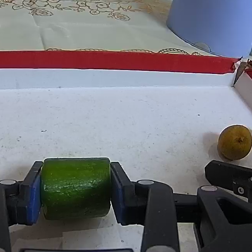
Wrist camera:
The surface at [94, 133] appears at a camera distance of 0.218 metres.
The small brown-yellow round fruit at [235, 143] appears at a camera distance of 0.218 metres.
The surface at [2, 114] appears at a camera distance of 0.207 metres.
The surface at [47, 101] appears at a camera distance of 0.231 metres.
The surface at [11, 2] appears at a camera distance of 0.379 metres.
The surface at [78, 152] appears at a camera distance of 0.200 metres.
